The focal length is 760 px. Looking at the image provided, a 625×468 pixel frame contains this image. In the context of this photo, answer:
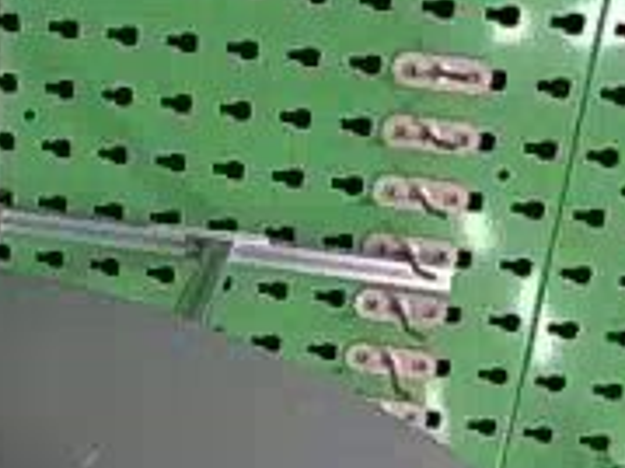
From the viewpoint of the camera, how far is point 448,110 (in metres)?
0.614

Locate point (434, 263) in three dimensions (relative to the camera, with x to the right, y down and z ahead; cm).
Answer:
(9.9, 2.5, 63.9)

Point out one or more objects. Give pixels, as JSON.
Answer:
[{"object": "wheel", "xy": [78, 413]}]

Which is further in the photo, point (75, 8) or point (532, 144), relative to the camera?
point (532, 144)

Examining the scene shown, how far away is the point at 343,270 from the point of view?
63.3cm

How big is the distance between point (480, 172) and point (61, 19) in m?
0.362

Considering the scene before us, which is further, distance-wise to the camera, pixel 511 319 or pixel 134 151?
pixel 511 319

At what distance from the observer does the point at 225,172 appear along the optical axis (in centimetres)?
63.1

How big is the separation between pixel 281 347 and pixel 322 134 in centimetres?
18.5

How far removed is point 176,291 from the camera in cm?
63.6

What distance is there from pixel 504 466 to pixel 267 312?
248 mm

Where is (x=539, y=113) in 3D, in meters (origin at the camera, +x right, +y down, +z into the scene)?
(0.178, -0.096, 0.615)

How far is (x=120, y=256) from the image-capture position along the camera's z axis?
0.636m

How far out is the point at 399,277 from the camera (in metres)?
0.637

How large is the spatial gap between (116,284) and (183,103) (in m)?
0.165

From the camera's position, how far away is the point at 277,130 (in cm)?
61.5

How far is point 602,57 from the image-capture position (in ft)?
1.993

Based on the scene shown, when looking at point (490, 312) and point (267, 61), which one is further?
point (490, 312)
